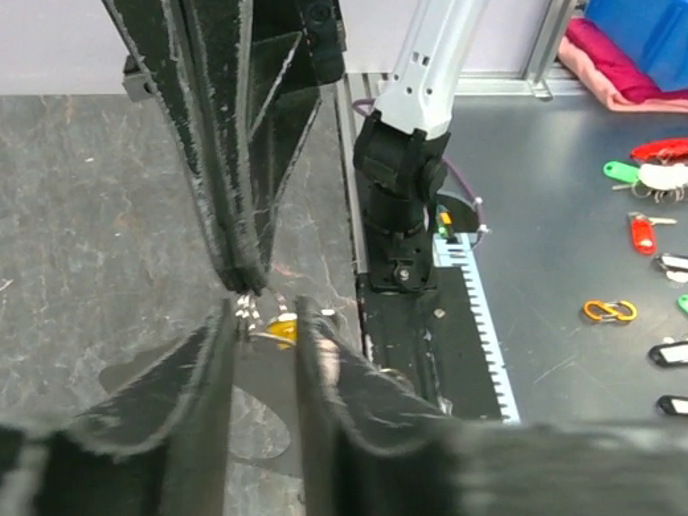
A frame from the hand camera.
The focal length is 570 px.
1. Measure how far the surface at (634,13) and the surface at (435,205) are from each other. Report lengths in centimetres. Number only.
43.0
2. From where this photo was taken, how far away is the surface at (388,90) in centimetres? Number only.
54.0
3. Tell me the distance from the viewpoint to the surface at (46,105). Report lengths in centimetres. Number only.
76.8
4. Tell me the distance from the viewpoint to the surface at (451,241). Report lengths in centimetres. Number only.
66.3
